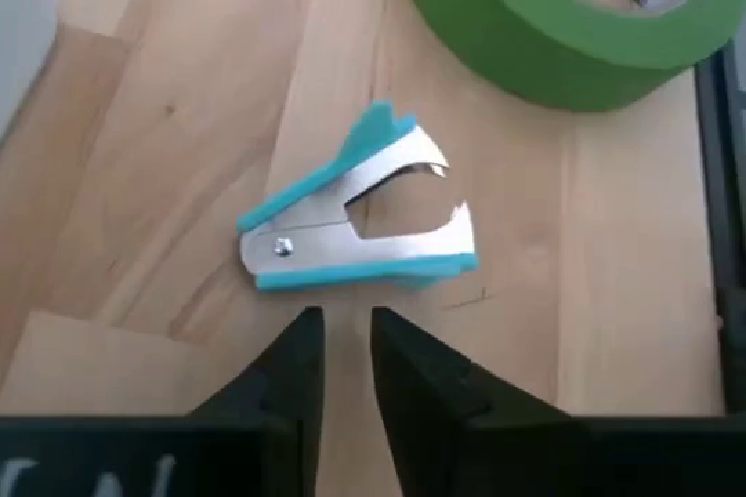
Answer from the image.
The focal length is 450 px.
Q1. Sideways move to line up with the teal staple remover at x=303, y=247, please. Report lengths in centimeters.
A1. 1.2 left

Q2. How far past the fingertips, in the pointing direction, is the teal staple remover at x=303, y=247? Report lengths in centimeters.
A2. 0.9

